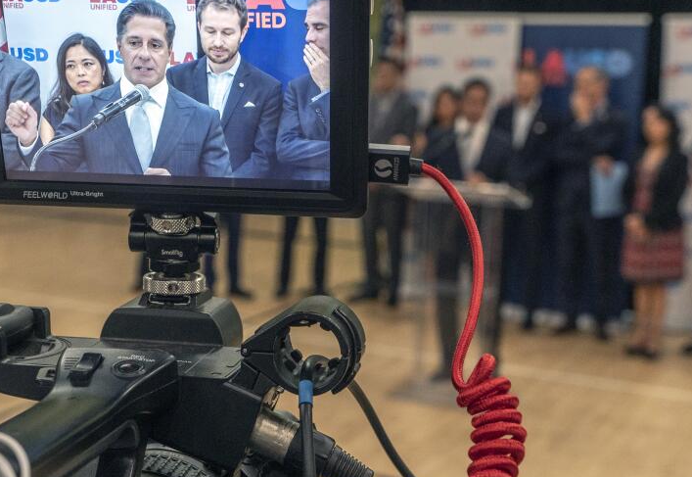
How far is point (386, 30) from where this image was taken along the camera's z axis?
6878 millimetres

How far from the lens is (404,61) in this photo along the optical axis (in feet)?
22.4

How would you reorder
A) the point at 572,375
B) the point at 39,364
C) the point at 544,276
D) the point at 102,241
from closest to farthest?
the point at 39,364
the point at 572,375
the point at 544,276
the point at 102,241

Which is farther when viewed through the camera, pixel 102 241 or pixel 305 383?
pixel 102 241

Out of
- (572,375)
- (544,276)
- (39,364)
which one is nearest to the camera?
(39,364)

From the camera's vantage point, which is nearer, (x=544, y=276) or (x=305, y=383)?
(x=305, y=383)

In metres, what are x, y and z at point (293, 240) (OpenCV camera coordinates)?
(-0.30, 0.01, 6.06)

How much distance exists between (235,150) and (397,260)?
216 inches

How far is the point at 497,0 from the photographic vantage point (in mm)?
9078

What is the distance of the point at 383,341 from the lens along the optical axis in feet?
18.4

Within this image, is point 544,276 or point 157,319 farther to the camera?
point 544,276

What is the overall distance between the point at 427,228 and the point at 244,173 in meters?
4.03

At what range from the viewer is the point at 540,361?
5.49 m

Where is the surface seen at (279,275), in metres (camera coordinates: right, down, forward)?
(-0.39, 0.22, 6.19)

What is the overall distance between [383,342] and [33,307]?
15.5 feet

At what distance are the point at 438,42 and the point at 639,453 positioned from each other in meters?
3.26

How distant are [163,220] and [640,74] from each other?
225 inches

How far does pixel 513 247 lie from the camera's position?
254 inches

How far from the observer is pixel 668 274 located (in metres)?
5.71

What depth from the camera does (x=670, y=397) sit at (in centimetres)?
498

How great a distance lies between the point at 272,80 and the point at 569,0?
341 inches

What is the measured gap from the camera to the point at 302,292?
6323 mm

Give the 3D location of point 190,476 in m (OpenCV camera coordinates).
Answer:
(-0.13, 0.21, 0.92)
